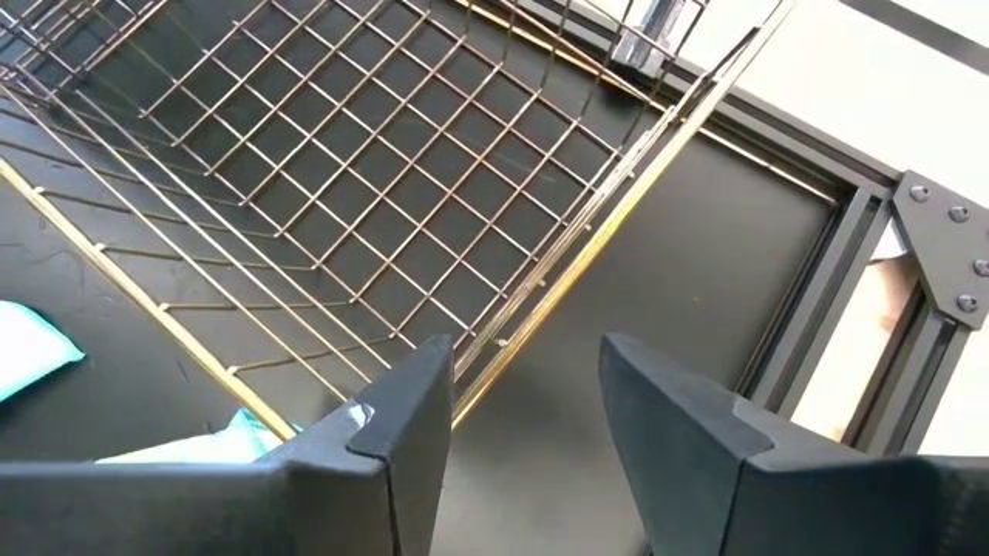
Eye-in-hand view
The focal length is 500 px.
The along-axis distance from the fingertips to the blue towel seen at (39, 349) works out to 0.137m.
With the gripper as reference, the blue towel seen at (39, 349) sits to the left.
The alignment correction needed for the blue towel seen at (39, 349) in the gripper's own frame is 0.252m left and 0.072m down.
